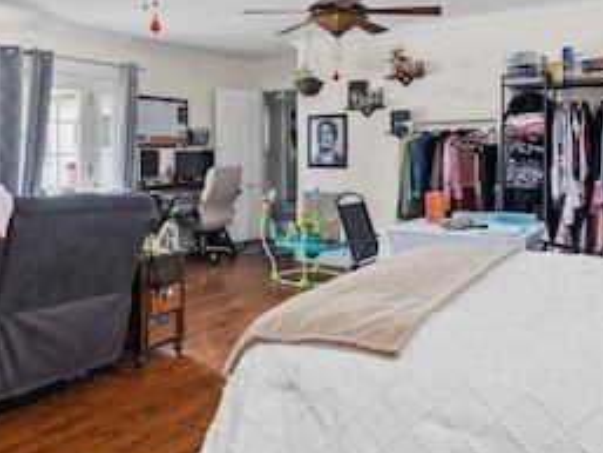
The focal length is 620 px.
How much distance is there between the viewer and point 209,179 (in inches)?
242

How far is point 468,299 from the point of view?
1.97 meters

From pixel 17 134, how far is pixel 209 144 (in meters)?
2.61

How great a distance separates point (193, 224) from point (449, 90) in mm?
3161

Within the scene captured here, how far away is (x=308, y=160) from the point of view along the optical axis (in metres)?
6.42

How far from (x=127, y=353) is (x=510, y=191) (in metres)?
3.14

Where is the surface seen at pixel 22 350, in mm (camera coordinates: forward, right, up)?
(2624, -1200, -518)

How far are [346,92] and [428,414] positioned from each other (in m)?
4.96

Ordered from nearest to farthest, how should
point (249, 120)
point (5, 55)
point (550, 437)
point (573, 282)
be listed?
point (550, 437)
point (573, 282)
point (5, 55)
point (249, 120)

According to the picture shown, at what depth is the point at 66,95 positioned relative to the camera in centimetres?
577

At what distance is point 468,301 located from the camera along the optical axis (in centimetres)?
195

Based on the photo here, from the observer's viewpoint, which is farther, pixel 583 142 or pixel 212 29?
pixel 212 29

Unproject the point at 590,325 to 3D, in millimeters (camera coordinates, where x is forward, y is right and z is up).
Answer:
(1721, 731, -239)

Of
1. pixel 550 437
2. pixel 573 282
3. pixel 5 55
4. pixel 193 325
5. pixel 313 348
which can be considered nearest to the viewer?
pixel 550 437

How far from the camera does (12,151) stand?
5.08 m

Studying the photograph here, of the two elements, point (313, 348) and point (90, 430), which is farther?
point (90, 430)

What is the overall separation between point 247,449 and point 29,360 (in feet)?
4.73

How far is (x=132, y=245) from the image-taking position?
2.92 metres

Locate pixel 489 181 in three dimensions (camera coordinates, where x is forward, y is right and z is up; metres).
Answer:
(5.18, 1.49, 0.40)

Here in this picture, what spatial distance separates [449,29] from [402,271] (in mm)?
3860

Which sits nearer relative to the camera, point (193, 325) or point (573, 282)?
point (573, 282)

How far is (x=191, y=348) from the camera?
12.0 feet

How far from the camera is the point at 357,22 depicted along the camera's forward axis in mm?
3842
